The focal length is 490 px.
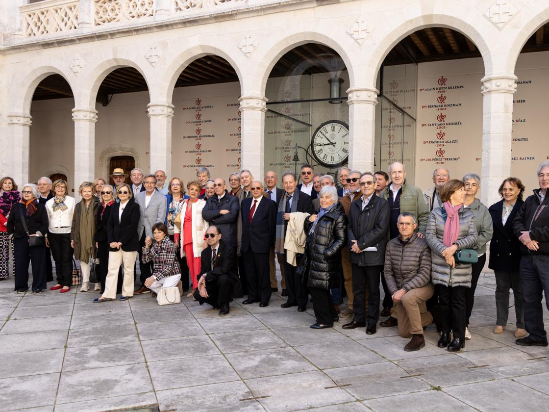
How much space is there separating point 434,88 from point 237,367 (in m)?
9.55

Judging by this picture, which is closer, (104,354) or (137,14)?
(104,354)

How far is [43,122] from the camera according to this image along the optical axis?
1719 centimetres

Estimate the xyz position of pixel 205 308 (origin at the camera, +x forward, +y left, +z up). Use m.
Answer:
(5.98, 0.85, -1.25)

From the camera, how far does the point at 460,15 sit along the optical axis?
844 centimetres

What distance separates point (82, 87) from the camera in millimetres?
11845

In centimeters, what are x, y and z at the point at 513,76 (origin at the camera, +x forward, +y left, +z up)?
(816, -403, 218)

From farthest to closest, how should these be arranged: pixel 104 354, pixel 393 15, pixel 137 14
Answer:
pixel 137 14, pixel 393 15, pixel 104 354

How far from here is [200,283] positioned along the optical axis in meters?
5.72

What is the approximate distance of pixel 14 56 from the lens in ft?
41.5

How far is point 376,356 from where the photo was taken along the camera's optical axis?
4.24 meters

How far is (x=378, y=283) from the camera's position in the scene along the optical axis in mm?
5000

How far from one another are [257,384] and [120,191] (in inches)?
145

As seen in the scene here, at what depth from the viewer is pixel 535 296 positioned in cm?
453

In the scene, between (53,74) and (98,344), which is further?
(53,74)

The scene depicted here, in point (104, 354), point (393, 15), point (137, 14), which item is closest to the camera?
point (104, 354)

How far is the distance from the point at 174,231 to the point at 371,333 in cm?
314

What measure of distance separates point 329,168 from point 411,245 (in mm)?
5495

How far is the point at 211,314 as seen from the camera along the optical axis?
566 centimetres

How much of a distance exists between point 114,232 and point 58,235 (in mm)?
1186

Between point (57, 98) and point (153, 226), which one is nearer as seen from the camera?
point (153, 226)

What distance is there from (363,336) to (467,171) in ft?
25.0

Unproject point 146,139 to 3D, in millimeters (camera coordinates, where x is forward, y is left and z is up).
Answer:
(15524, 4061, 2105)
